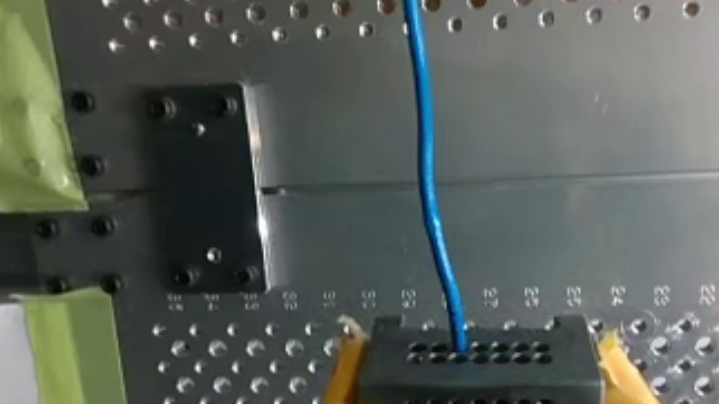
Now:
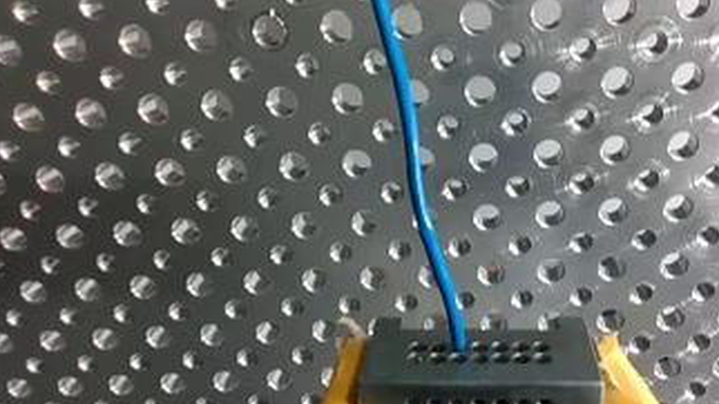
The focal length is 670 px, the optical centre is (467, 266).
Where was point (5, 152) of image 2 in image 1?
out of view
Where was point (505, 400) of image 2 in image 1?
on the gripper
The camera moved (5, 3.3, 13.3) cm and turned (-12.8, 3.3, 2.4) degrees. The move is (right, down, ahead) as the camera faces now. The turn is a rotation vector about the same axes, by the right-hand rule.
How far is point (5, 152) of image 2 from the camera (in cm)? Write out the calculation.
Match in image 1: out of view, so can't triangulate
Depth by eye: about 21.5 cm
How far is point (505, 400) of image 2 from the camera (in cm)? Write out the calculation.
Match in image 1: it moves with the camera, so can't triangulate
Depth by eye: about 11.0 cm
